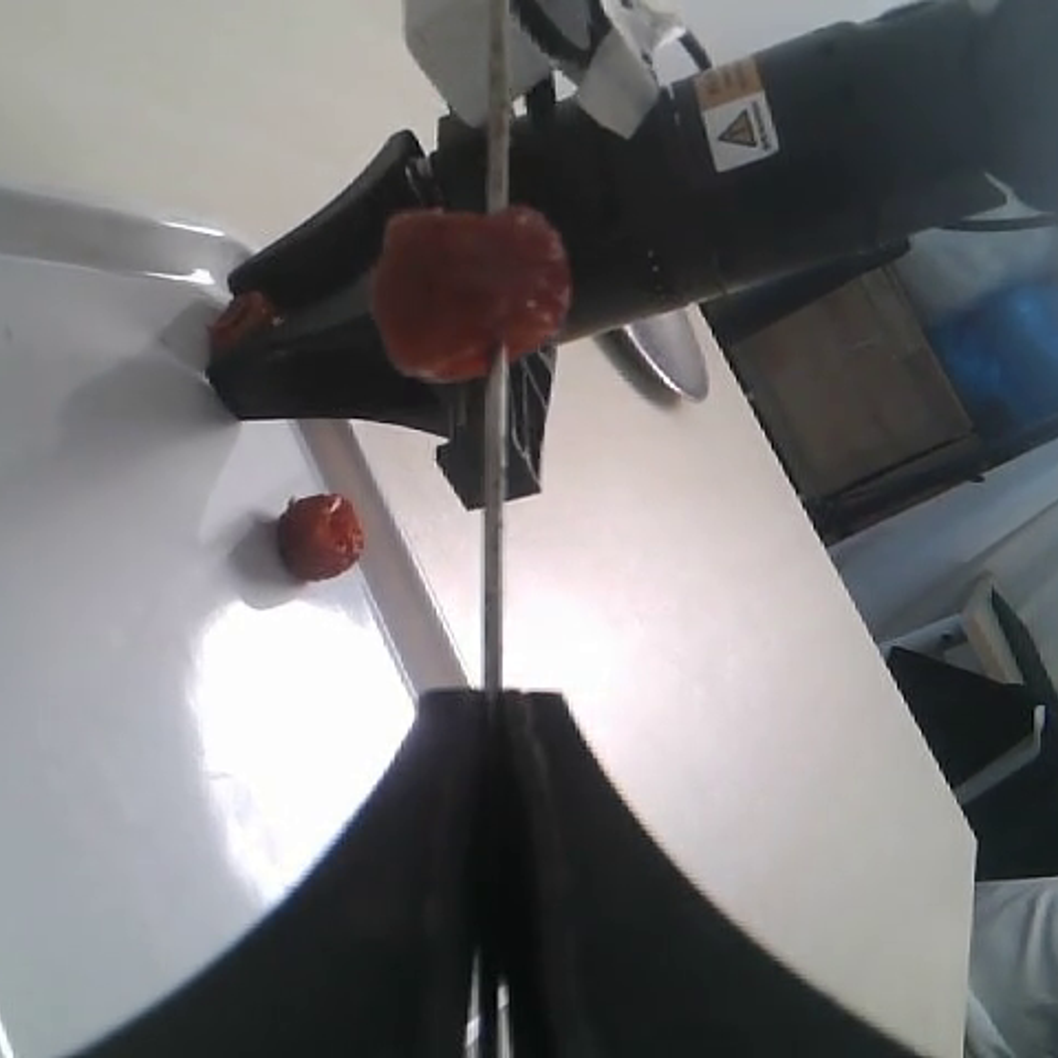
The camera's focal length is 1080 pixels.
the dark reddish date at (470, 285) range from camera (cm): 11.6
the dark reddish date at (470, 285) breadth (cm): 2.2
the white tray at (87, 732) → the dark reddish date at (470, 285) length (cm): 15.9
